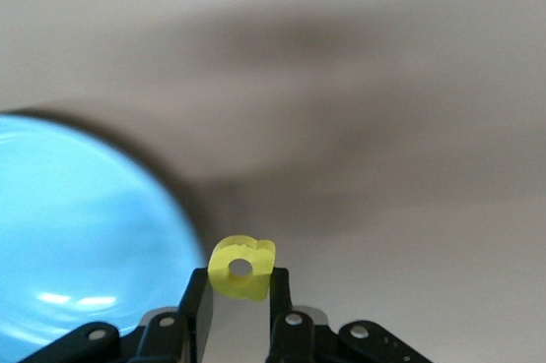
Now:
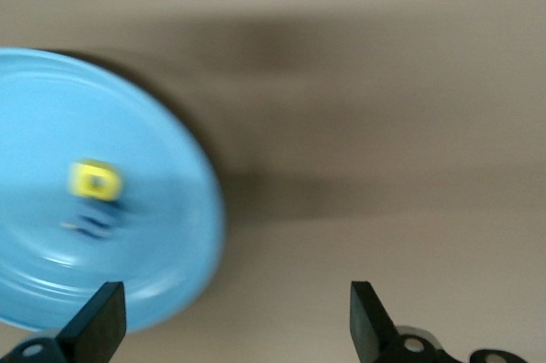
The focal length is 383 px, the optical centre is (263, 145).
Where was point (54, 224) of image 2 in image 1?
[44, 269]
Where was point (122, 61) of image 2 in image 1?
[71, 104]
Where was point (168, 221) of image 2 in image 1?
[148, 255]
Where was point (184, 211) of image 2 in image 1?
[162, 244]
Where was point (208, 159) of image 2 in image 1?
[176, 188]
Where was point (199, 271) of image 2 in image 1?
hidden
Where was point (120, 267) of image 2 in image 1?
[114, 303]
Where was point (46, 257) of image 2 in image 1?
[44, 301]
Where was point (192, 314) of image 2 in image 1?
hidden
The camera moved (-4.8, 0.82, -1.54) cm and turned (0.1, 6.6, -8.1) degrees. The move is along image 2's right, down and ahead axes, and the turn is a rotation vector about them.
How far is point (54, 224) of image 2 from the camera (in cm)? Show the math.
Same point in image 1: (44, 269)
Lens distortion: small
Corrected for the turn = (44, 269) rotated by (-0.1, -6.6, 8.1) degrees = (-36, 242)
Disparity in x = -36 − 54 = -90 px
Pixels from centre = -36 − 263 = -299 px
Depth = (focal length × move right − pixels from centre × move ahead) / disparity = (383 × (-4.8) − (-299) × (-1.54)) / (-90) = (-1838.4 − 460.46) / (-90) = -2298.86 / (-90) = 25.5 cm
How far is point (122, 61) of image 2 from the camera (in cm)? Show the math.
Same point in image 1: (71, 104)
Lens distortion: small
Corrected for the turn = (71, 104) rotated by (-0.1, -6.6, 8.1) degrees = (21, 70)
Disparity in x = 21 − 122 = -101 px
Pixels from centre = 21 − 263 = -242 px
Depth = (focal length × move right − pixels from centre × move ahead) / disparity = (383 × (-4.8) − (-242) × (-1.54)) / (-101) = (-1838.4 − 372.68) / (-101) = -2211.08 / (-101) = 21.9 cm
